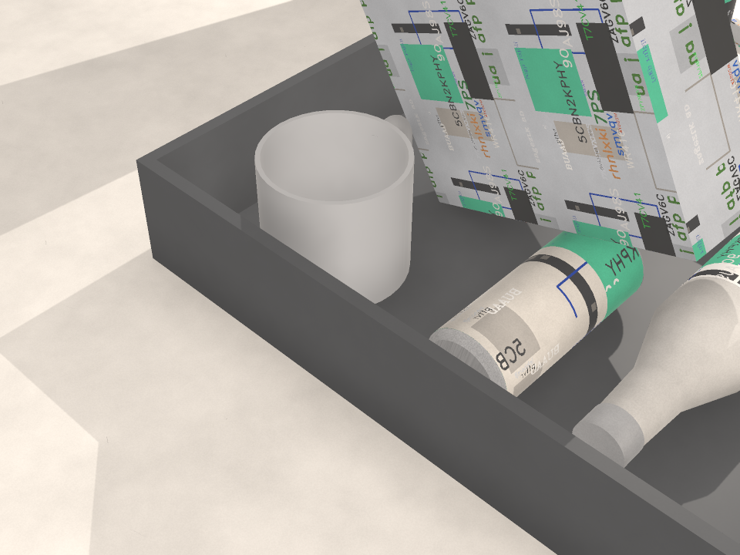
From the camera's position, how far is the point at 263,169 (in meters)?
0.632

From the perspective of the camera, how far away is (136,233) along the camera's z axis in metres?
0.695

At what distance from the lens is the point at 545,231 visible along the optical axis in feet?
2.275

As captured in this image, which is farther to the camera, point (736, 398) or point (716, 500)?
point (736, 398)

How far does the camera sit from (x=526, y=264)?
0.598m

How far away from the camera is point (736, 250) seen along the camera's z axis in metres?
0.595

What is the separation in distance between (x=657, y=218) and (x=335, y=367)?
183 mm

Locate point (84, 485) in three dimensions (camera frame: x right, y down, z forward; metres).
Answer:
(-0.144, 0.104, 0.551)

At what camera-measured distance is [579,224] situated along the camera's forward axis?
60.2 centimetres

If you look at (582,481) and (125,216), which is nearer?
(582,481)

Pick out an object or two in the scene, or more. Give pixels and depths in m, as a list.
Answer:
- mug (341, 173): 0.679 m

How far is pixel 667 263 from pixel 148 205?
316 mm

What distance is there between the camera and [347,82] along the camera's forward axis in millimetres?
725

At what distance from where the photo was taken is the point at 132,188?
0.729 m

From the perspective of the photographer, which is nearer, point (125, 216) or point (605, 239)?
point (605, 239)

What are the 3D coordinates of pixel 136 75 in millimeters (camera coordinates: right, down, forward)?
(-178, -153, 832)

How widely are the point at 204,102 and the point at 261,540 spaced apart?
1.258ft

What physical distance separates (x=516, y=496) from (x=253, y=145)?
28.6 cm
